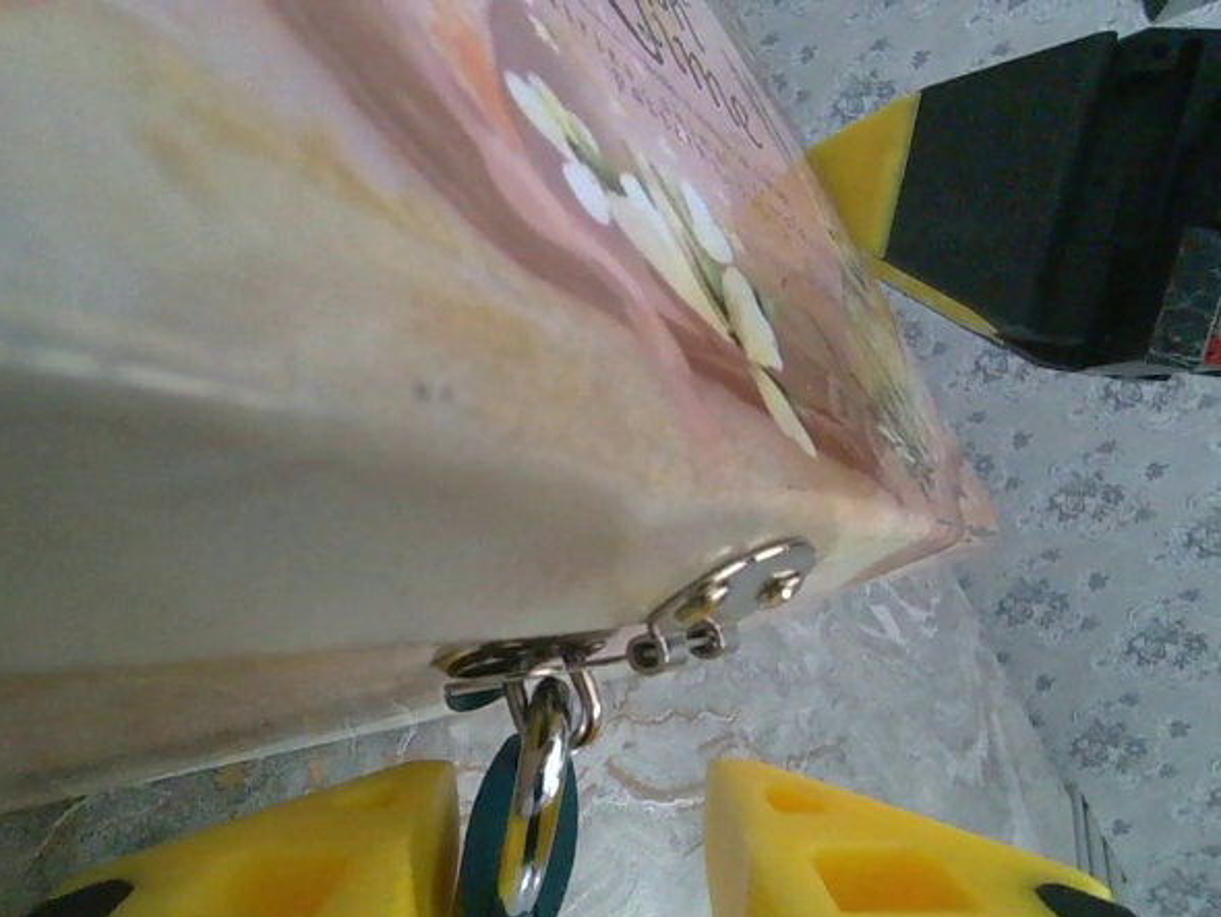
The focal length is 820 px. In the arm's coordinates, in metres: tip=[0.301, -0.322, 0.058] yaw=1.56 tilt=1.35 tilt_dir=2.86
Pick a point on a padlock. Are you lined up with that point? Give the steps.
Padlock: at (522, 831)
Where the gripper would land if it went straight down: (349, 885)
Error right in the picture ≈ -0.011 m, after correcting for the viewing angle (in raw pixels, the point is right of the landing spot)
Error up in the picture ≈ -0.007 m, after correcting for the viewing angle (in raw pixels, the point is above the landing spot)
Picture right, in the arm's axes = (cos(yaw), sin(yaw)) = (cos(1.56), sin(1.56)) = (0.011, 1.000)
Picture up, in the arm's axes = (-sin(yaw), cos(yaw)) = (-1.000, 0.011)
Move = error right · picture right + error up · picture up = -0.011 · (0.011, 1.000) + (-0.007) · (-1.000, 0.011) = (0.007, -0.011) m
Target = tip + move = (0.301, -0.322) + (0.007, -0.011) = (0.308, -0.333) m
Length of the move = √(0.007² + (-0.011)²) = 0.013 m
Lined up (within 0.02 m)? 0.013 < 0.02, so yes
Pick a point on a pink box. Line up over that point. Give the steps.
Pink box: at (313, 311)
Where the gripper would land if it went straight down: (349, 885)
Error right in the picture ≈ -0.062 m
Error up in the picture ≈ -0.010 m, after correcting for the viewing angle (in raw pixels, the point is above the landing spot)
Picture right, in the arm's axes = (cos(yaw), sin(yaw)) = (cos(1.56), sin(1.56)) = (0.011, 1.000)
Picture up, in the arm's axes = (-sin(yaw), cos(yaw)) = (-1.000, 0.011)
Move = error right · picture right + error up · picture up = -0.062 · (0.011, 1.000) + (-0.010) · (-1.000, 0.011) = (0.009, -0.062) m
Target = tip + move = (0.301, -0.322) + (0.009, -0.062) = (0.310, -0.384) m
Length of the move = √(0.009² + (-0.062)²) = 0.063 m
Already lined up (within 0.02 m)? 0.063 ≥ 0.02, so no
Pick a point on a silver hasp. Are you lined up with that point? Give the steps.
Silver hasp: at (725, 601)
Where the gripper would land if it went straight down: (349, 885)
Error right in the picture ≈ -0.018 m, after correcting for the viewing angle (in raw pixels, the point is right of the landing spot)
Error up in the picture ≈ 0.003 m
Picture right, in the arm's axes = (cos(yaw), sin(yaw)) = (cos(1.56), sin(1.56)) = (0.011, 1.000)
Picture up, in the arm's axes = (-sin(yaw), cos(yaw)) = (-1.000, 0.011)
Move = error right · picture right + error up · picture up = -0.018 · (0.011, 1.000) + 0.003 · (-1.000, 0.011) = (-0.003, -0.018) m
Target = tip + move = (0.301, -0.322) + (-0.003, -0.018) = (0.298, -0.340) m
Length of the move = √((-0.003)² + (-0.018)²) = 0.018 m
Lined up (within 0.02 m)? 0.018 < 0.02, so yes
